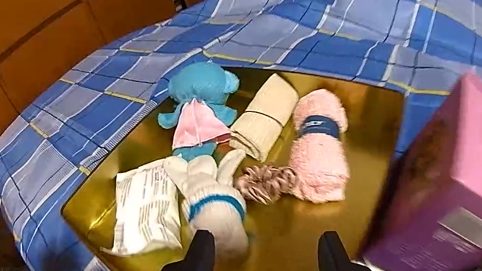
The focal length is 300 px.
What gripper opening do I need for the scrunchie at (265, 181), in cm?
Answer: about 3.4 cm
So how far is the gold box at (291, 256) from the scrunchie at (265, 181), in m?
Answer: about 0.066 m
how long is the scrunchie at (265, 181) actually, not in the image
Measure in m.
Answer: about 0.051 m
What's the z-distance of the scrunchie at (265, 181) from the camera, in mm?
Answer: about 245 mm
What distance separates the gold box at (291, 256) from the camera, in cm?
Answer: about 24.4 cm
